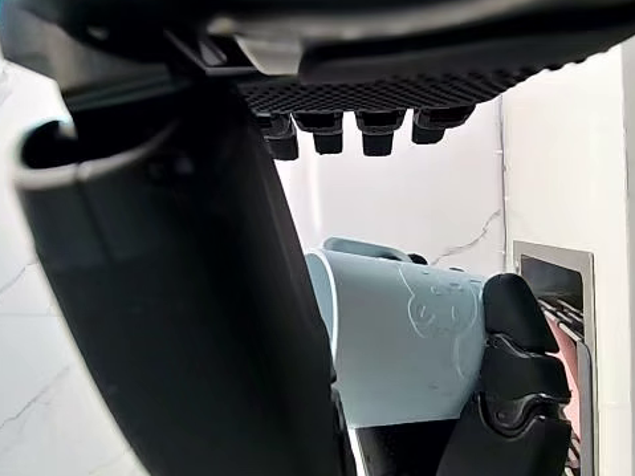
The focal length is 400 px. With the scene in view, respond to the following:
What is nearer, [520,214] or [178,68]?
[178,68]

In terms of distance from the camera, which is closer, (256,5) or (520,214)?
(256,5)

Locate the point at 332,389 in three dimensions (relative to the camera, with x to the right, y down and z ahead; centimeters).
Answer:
(0.3, 3.3, 8.9)

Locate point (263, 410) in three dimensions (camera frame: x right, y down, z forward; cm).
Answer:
(-0.9, 2.9, 7.0)

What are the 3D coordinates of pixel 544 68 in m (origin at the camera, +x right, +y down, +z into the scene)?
(0.035, -0.026, 0.060)

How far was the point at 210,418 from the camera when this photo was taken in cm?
6.8

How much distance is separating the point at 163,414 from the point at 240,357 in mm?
15

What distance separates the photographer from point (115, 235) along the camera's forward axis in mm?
57

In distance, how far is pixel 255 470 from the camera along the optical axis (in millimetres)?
74

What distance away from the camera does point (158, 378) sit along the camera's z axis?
65 mm

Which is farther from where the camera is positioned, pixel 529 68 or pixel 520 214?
pixel 520 214

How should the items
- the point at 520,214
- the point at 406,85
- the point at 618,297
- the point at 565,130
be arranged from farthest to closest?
the point at 520,214
the point at 565,130
the point at 618,297
the point at 406,85

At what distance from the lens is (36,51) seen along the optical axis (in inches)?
2.10

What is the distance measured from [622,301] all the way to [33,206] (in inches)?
16.31

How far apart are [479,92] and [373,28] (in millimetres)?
37

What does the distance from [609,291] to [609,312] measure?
0.064ft

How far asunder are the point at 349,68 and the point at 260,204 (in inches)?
0.97

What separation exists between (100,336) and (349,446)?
65mm

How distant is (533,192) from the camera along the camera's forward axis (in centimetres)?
63.0

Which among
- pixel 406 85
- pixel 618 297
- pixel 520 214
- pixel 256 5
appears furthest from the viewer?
pixel 520 214

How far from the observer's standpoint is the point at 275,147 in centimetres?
13.3

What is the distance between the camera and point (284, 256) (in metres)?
0.07

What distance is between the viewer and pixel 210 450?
0.07 meters
